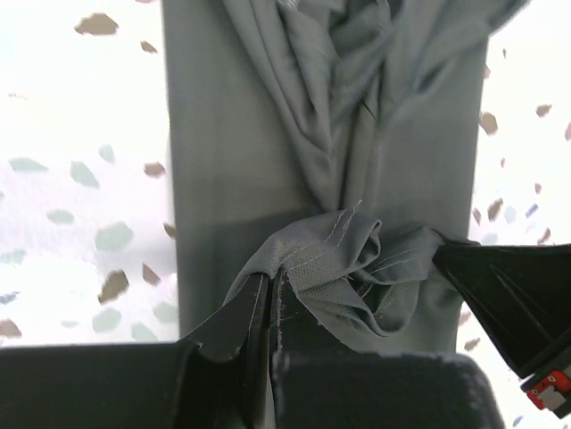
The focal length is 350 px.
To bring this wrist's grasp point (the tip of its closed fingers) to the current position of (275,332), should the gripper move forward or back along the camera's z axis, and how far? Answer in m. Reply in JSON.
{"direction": "back", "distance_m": 0.067}

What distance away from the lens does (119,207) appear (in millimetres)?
185

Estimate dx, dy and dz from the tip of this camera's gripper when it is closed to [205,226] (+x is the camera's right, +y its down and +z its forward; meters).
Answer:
(-0.041, -0.019, 0.054)

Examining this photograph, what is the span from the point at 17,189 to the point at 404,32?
21.9cm

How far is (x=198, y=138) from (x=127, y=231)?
6.4cm

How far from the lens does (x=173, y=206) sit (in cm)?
19.5

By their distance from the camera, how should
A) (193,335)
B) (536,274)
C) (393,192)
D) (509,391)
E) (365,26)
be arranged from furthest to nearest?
(509,391) > (393,192) > (365,26) > (536,274) > (193,335)

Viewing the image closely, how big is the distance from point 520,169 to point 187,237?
0.891ft

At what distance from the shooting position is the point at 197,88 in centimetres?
18.8

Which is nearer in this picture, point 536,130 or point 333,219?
point 333,219

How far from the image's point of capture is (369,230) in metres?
0.167

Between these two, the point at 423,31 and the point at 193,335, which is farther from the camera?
the point at 423,31

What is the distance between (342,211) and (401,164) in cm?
8.7

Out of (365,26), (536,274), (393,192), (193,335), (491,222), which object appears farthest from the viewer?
(491,222)

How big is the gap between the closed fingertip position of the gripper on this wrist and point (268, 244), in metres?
0.013

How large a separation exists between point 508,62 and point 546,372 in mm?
228

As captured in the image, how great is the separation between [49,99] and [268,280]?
0.141 m

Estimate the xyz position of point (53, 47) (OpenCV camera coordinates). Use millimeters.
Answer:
(-113, -80, 163)

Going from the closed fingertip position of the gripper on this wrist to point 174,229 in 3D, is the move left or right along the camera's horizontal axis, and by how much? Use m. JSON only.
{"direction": "left", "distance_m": 0.058}

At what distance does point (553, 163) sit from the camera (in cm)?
30.1

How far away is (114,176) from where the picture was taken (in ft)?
0.596

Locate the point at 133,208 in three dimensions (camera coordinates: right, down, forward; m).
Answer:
(-0.086, -0.005, 0.188)

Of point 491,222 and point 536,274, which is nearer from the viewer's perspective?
point 536,274

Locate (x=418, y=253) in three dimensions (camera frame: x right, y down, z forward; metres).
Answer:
(0.075, 0.021, 0.204)

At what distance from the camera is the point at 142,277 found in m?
0.195

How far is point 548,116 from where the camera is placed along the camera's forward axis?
0.289 m

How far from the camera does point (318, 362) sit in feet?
0.108
